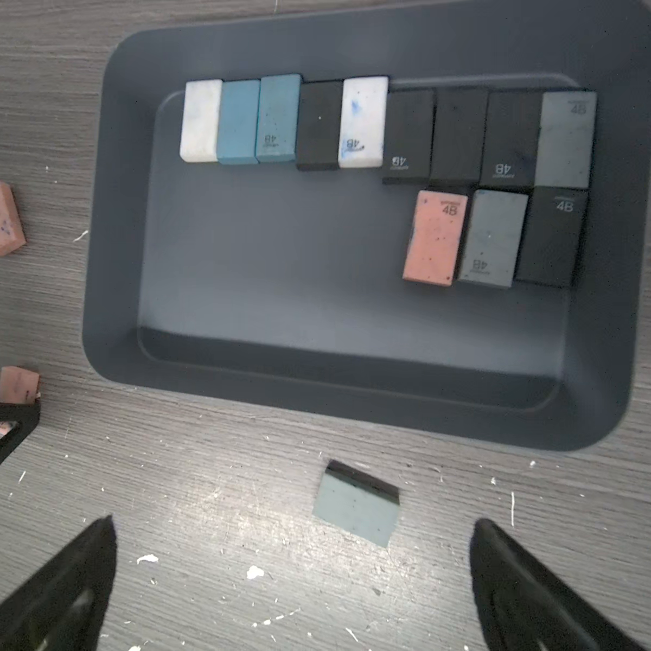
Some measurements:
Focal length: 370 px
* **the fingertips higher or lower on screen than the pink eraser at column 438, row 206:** Lower
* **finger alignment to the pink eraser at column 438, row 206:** Right: 71 millimetres / up: 55 millimetres
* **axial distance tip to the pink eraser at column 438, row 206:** 136 millimetres
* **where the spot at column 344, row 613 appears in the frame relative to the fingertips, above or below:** Below
